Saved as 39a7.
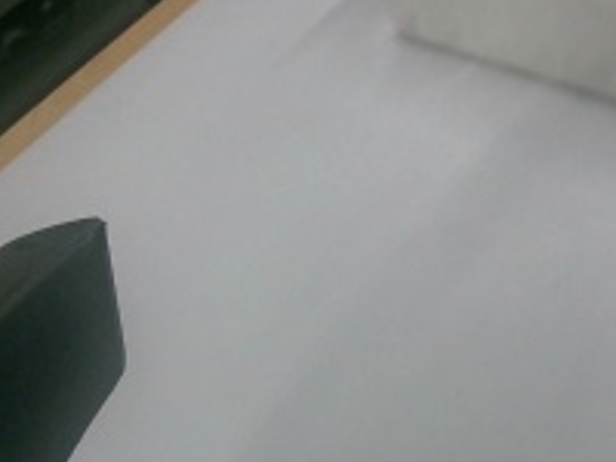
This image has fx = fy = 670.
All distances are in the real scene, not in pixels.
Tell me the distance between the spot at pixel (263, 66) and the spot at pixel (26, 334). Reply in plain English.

~31.3 centimetres

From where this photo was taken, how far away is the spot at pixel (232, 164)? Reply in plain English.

32.8 centimetres, roughly.

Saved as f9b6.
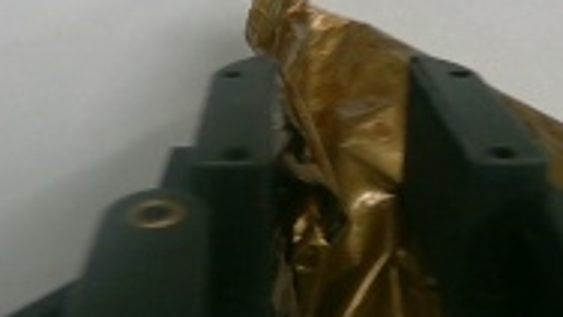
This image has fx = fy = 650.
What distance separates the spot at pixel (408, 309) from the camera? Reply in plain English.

Somewhere near 9.4 centimetres.

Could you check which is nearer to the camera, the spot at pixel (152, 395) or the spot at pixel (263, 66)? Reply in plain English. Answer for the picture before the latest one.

Closer: the spot at pixel (152, 395)

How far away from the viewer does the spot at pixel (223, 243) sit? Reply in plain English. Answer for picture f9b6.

It's roughly 8.0 centimetres from the lens.

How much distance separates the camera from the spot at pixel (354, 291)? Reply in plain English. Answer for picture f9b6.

Somewhere near 9.5 centimetres.

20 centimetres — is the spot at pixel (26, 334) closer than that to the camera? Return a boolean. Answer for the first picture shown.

true

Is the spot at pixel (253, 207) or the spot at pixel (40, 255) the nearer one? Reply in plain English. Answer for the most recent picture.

The spot at pixel (253, 207), it seems.

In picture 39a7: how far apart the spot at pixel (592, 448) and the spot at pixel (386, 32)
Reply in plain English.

Approximately 24.2 centimetres.

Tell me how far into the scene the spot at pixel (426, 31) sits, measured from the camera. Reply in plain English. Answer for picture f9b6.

The spot at pixel (426, 31) sits about 17.9 centimetres away.

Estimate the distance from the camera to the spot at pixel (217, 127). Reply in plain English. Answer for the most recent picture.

Approximately 8.8 centimetres.

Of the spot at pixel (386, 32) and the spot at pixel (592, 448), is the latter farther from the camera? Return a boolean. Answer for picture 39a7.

false

